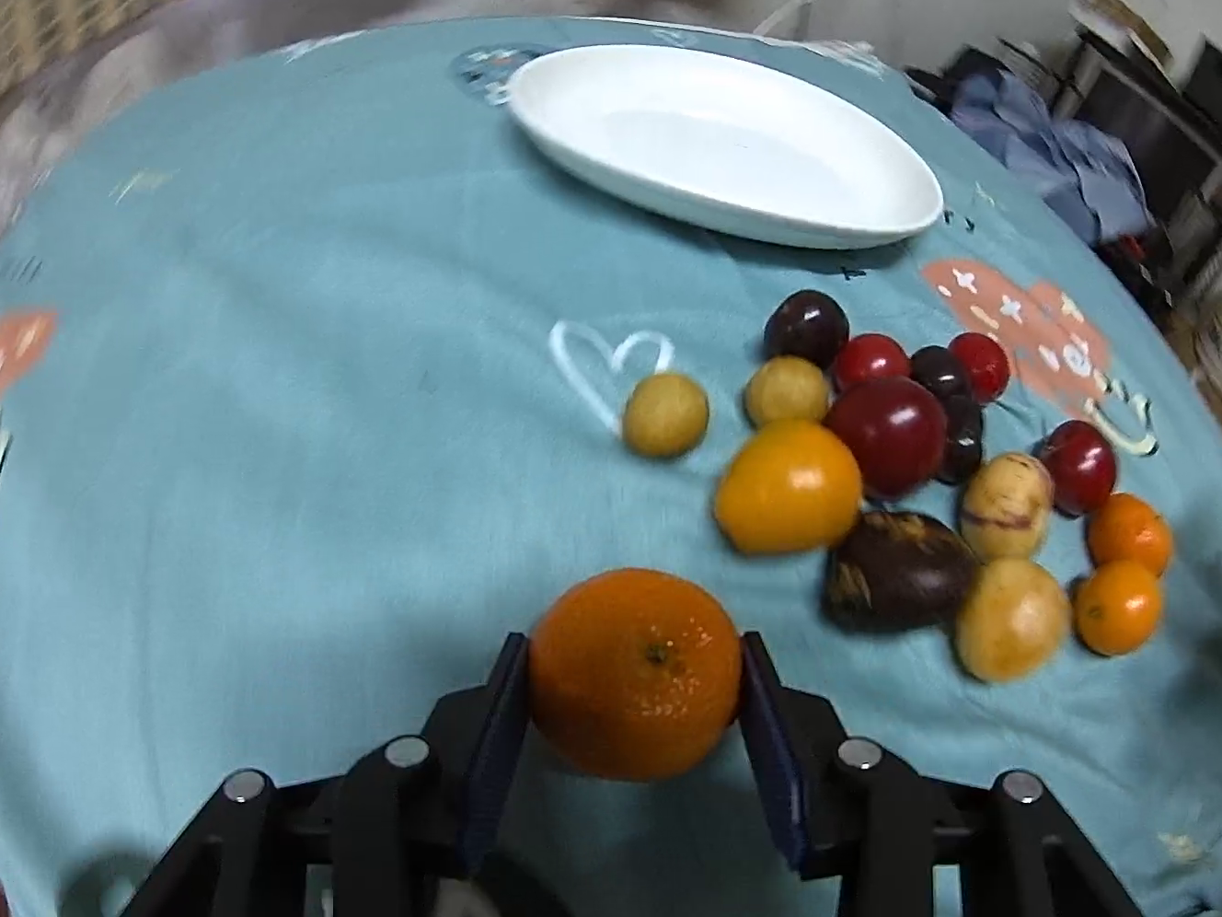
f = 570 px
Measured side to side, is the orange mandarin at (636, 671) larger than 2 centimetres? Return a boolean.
true

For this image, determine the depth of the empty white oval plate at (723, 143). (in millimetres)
about 288 millimetres

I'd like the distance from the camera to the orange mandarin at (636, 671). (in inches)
about 3.6 inches

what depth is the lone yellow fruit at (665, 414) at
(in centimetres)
about 16.1 centimetres

